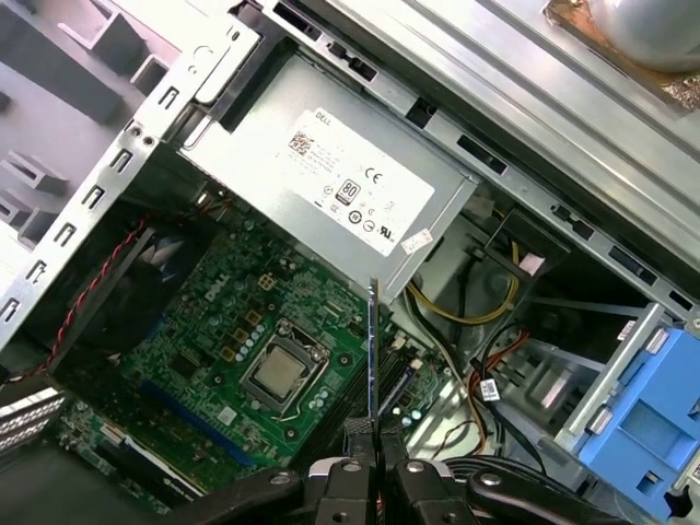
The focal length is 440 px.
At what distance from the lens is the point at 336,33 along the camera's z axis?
0.691ft

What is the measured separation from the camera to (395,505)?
0.366 ft

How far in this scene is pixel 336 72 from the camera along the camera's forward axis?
0.216m

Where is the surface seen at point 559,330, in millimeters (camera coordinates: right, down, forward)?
(146, 44, 298)

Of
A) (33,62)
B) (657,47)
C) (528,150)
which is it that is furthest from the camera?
(657,47)

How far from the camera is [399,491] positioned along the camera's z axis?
105 mm

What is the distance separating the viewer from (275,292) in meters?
0.359

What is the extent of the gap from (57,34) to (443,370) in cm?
43.1

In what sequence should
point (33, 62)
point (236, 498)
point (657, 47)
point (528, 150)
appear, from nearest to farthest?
point (236, 498) → point (528, 150) → point (33, 62) → point (657, 47)

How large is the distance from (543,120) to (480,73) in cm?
6.9

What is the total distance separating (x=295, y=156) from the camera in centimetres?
22.1

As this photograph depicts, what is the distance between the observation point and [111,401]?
0.995 ft

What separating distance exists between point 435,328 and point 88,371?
26.9cm

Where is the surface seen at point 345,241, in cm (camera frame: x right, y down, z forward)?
(-0.1, -1.3, 21.9)

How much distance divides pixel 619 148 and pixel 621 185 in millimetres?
33

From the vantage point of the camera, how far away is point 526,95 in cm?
38.1

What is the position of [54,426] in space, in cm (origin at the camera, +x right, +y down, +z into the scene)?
(-24.4, 13.2, 35.7)

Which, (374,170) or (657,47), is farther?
(657,47)

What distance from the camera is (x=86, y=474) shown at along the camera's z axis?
0.348 m

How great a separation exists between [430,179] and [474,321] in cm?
14.9

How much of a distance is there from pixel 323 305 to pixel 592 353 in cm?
19.7

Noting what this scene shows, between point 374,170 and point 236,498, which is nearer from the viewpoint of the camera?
point 236,498
